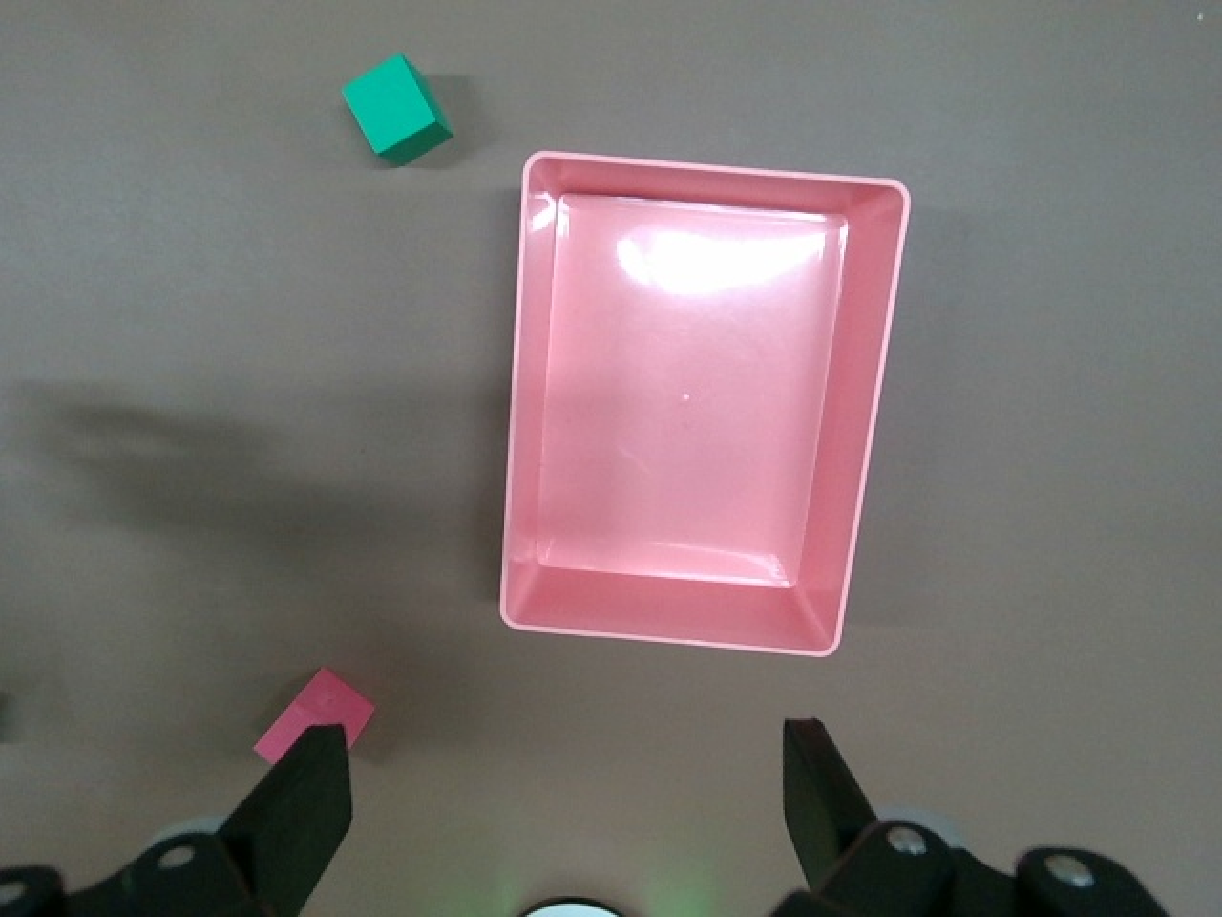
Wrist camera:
What's the range from the camera to the pink tray?
1. 568mm
2. 128mm
3. 270mm

1.

What's the range from the camera to the pink cube at pixel (325, 702)?
1. 624mm
2. 320mm
3. 164mm

1.

What's the range from the camera to the green cube at pixel (401, 119)?
1. 501mm
2. 302mm

1.

Edge to edge, how wide is the green cube at pixel (401, 119)?
1. 52mm
2. 15mm
3. 23mm
4. 35mm

1.

